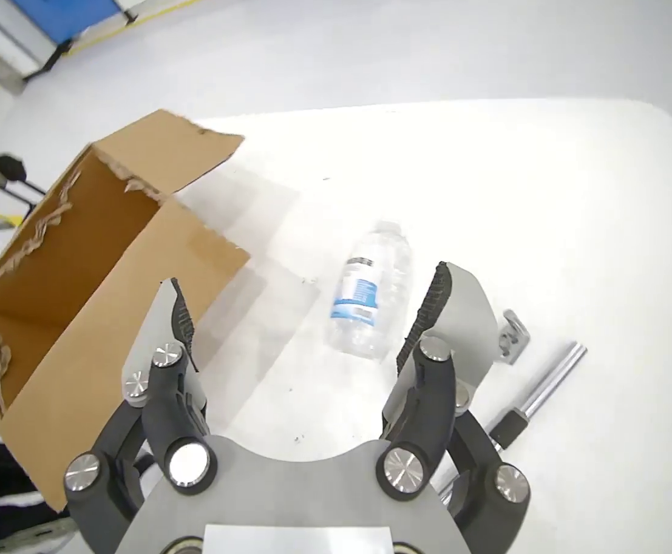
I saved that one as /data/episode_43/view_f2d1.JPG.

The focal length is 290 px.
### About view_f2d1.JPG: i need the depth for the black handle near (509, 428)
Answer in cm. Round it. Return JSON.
{"value_cm": 29}

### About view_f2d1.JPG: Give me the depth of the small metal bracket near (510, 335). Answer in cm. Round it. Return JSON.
{"value_cm": 31}

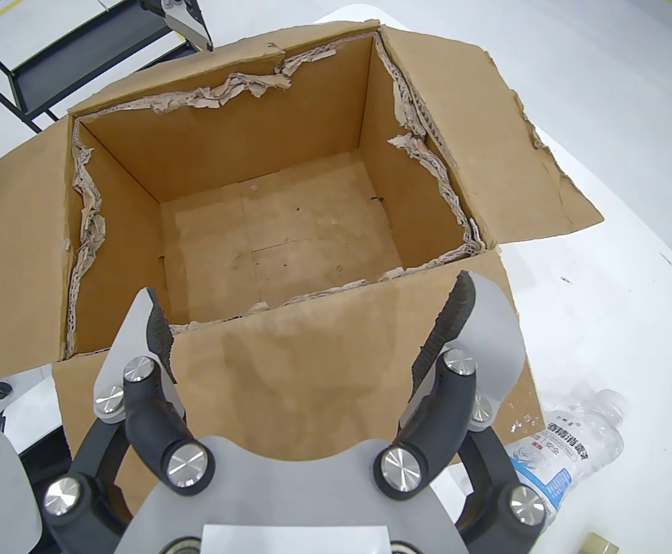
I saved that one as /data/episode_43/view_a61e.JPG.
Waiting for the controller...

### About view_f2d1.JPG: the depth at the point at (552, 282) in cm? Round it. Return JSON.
{"value_cm": 33}

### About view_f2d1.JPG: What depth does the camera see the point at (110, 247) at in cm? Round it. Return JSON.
{"value_cm": 46}

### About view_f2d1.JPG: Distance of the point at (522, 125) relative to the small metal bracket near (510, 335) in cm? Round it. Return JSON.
{"value_cm": 30}

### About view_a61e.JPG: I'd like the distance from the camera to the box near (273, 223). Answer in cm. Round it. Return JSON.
{"value_cm": 37}

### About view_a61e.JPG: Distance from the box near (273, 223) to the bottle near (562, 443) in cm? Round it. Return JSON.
{"value_cm": 37}

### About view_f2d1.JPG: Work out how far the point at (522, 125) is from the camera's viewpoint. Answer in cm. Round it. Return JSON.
{"value_cm": 41}

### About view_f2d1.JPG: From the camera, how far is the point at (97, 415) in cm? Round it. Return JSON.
{"value_cm": 24}

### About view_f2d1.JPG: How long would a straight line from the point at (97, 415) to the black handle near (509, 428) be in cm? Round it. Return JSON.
{"value_cm": 39}

